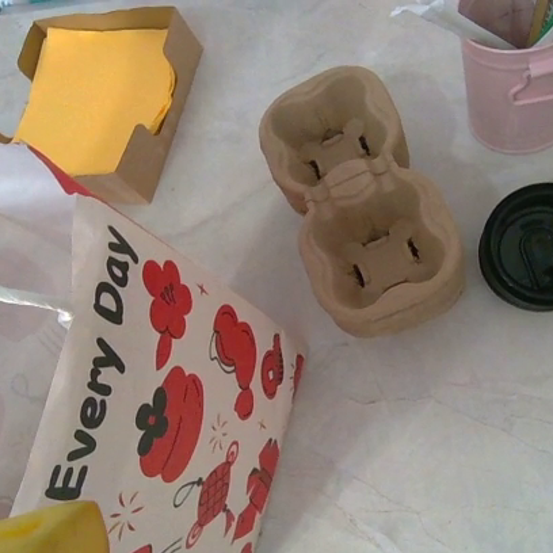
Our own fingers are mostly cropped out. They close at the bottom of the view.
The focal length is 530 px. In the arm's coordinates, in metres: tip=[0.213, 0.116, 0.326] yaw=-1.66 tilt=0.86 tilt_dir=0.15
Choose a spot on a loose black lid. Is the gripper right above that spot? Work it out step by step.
Loose black lid: at (548, 247)
Spot straight below the gripper: (457, 528)
Error right in the image ≈ 0.086 m
Error up in the image ≈ 0.192 m
Image right, in the arm's axes = (cos(yaw), sin(yaw)) = (cos(-1.66), sin(-1.66)) = (-0.089, -0.996)
Image up, in the arm's axes = (-sin(yaw), cos(yaw)) = (0.996, -0.089)
Move = error right × image right + error up × image up = 0.086 × (-0.089, -0.996) + 0.192 × (0.996, -0.089) = (0.184, -0.103) m
Target = tip + move = (0.213, 0.116) + (0.184, -0.103) = (0.397, 0.013) m
Distance to move = √(0.184² + (-0.103)²) = 0.211 m
Lined up (within 0.02 m)? 0.211 ≥ 0.02, so no
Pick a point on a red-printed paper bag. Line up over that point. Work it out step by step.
Red-printed paper bag: at (171, 407)
Spot straight below the gripper: (457, 528)
Error right in the image ≈ -0.119 m
Error up in the image ≈ 0.057 m
Image right, in the arm's axes = (cos(yaw), sin(yaw)) = (cos(-1.66), sin(-1.66)) = (-0.089, -0.996)
Image up, in the arm's axes = (-sin(yaw), cos(yaw)) = (0.996, -0.089)
Move = error right × image right + error up × image up = -0.119 × (-0.089, -0.996) + 0.057 × (0.996, -0.089) = (0.067, 0.113) m
Target = tip + move = (0.213, 0.116) + (0.067, 0.113) = (0.280, 0.229) m
Distance to move = √(0.067² + 0.113²) = 0.131 m
Lined up before the move (within 0.02 m)? 0.131 ≥ 0.02, so no
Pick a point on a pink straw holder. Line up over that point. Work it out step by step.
Pink straw holder: at (523, 82)
Spot straight below the gripper: (457, 528)
Error right in the image ≈ 0.080 m
Error up in the image ≈ 0.290 m
Image right, in the arm's axes = (cos(yaw), sin(yaw)) = (cos(-1.66), sin(-1.66)) = (-0.089, -0.996)
Image up, in the arm's axes = (-sin(yaw), cos(yaw)) = (0.996, -0.089)
Move = error right × image right + error up × image up = 0.080 × (-0.089, -0.996) + 0.290 × (0.996, -0.089) = (0.282, -0.105) m
Target = tip + move = (0.213, 0.116) + (0.282, -0.105) = (0.495, 0.011) m
Distance to move = √(0.282² + (-0.105)²) = 0.301 m
Lined up before the move (within 0.02 m)? 0.301 ≥ 0.02, so no
